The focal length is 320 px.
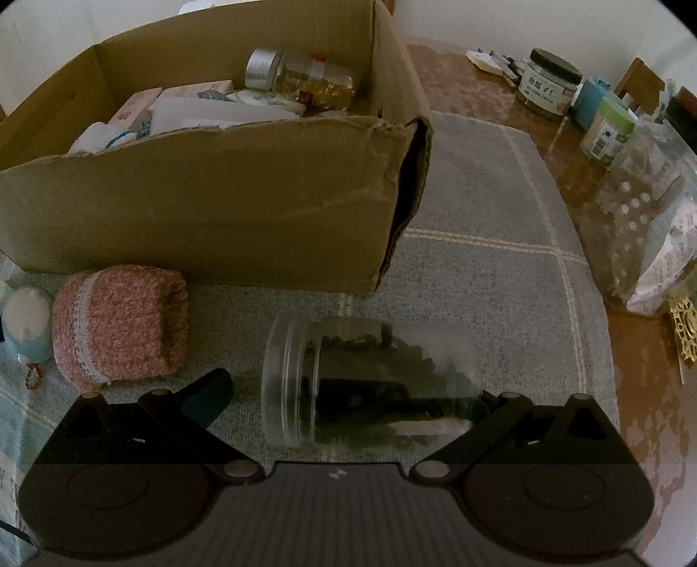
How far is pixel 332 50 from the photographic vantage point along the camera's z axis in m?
0.22

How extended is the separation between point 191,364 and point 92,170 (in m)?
0.10

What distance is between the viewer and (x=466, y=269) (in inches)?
7.09

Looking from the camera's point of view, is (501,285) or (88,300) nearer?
(88,300)

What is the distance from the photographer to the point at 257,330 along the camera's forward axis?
160mm

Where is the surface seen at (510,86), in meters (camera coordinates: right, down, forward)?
(0.241, -0.297, 0.332)

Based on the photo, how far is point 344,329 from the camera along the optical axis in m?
0.13

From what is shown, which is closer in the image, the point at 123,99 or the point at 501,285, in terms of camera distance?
the point at 501,285

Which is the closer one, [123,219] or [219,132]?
[219,132]

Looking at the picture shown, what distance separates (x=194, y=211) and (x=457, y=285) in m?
0.14

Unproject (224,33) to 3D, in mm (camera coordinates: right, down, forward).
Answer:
(-99, -232, 200)

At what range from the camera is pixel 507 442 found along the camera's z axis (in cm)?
6.6

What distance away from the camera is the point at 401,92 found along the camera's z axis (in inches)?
4.01

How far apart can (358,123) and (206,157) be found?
0.152ft

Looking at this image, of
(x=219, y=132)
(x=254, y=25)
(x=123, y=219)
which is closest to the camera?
(x=219, y=132)

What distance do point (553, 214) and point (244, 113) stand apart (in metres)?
0.23

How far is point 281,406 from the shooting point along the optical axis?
106 millimetres

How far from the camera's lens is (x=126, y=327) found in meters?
0.12

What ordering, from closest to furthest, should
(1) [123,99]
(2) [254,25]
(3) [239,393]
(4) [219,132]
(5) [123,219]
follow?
(4) [219,132]
(5) [123,219]
(3) [239,393]
(2) [254,25]
(1) [123,99]

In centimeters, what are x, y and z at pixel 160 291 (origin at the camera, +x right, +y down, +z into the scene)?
(-8.2, -0.4, 13.4)

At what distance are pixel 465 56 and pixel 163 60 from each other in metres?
0.43

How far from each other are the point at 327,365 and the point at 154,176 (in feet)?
0.29

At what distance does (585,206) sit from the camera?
8.66 inches
